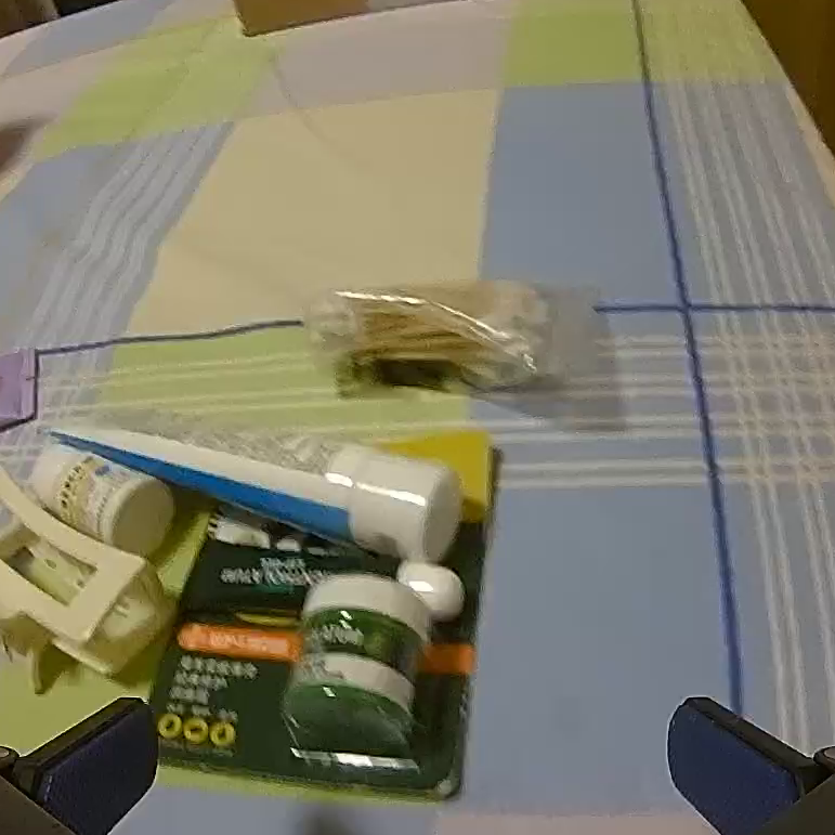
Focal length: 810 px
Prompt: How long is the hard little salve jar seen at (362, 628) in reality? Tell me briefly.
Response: Around 47 mm, longest side.

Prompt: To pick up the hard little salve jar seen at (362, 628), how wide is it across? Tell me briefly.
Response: Close to 29 mm.

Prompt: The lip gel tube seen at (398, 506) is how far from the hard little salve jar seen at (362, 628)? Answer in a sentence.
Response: My estimate is 38 mm.

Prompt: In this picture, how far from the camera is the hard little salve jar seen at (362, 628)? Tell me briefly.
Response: About 196 mm.

